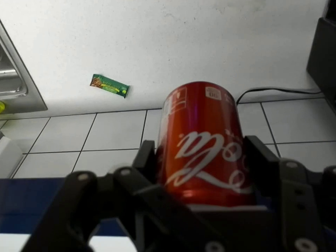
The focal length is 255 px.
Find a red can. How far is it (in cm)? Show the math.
Pixel: (199, 119)
Opposite edges: (157, 156), (243, 140)
Size in the image = √((243 - 157)² + (156 - 140)²) = 87 px
True size ≈ 5.1 cm
Depth = focal length · true size / size in the image = 255 · 5.1 / 87 = 14.9 cm
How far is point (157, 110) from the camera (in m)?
0.950
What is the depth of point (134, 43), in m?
0.799
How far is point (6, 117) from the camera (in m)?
1.070
